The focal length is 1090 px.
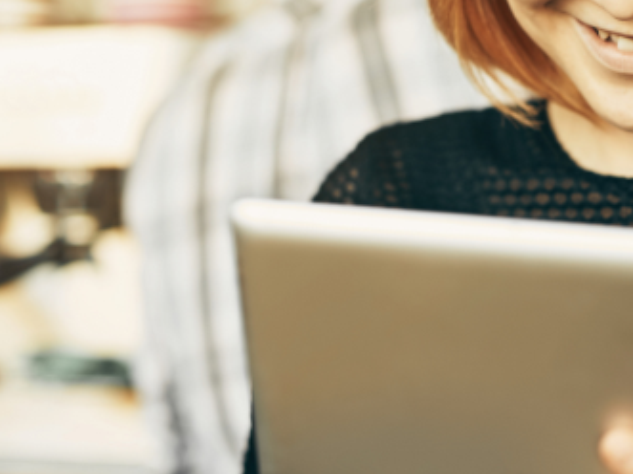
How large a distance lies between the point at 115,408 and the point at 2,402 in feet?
0.58

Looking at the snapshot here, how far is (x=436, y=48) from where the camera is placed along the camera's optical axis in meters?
1.18

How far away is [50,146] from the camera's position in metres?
1.46

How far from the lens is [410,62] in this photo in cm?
120

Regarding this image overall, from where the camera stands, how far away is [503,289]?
16.6 inches

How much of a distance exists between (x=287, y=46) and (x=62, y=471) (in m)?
0.61

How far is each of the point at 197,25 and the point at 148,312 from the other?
400mm

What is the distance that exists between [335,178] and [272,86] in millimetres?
496

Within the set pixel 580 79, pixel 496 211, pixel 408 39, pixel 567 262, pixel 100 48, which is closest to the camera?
pixel 567 262

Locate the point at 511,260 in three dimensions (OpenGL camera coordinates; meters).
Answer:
(0.08, -0.01, -0.42)

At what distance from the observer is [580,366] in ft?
1.38

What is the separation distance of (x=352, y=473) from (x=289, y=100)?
867 mm

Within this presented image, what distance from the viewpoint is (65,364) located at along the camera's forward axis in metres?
1.55

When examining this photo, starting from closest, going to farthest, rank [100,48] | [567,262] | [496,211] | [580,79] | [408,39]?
1. [567,262]
2. [580,79]
3. [496,211]
4. [408,39]
5. [100,48]

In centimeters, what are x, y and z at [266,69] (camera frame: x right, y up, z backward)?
(-6, 20, -134)

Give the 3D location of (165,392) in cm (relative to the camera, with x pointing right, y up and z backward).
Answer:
(-18, -19, -137)

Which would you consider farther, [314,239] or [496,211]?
[496,211]

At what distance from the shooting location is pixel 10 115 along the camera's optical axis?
1480 mm

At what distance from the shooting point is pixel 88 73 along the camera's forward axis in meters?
1.44

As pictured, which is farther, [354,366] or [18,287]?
[18,287]

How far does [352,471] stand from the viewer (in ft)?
1.61

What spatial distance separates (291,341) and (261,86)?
885 mm

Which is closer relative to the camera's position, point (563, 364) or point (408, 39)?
point (563, 364)
